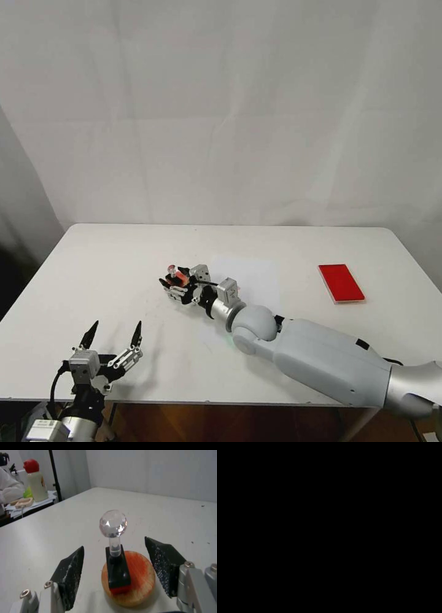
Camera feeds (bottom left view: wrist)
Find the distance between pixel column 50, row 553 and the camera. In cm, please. 24.1 centimetres
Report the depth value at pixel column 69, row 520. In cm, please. 34.6 centimetres
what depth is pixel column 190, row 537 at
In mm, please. 206 millimetres
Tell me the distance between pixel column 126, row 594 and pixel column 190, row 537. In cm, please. 16.3 centimetres
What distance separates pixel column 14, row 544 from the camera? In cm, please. 29.2 centimetres
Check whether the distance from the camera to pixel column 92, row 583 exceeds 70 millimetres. yes
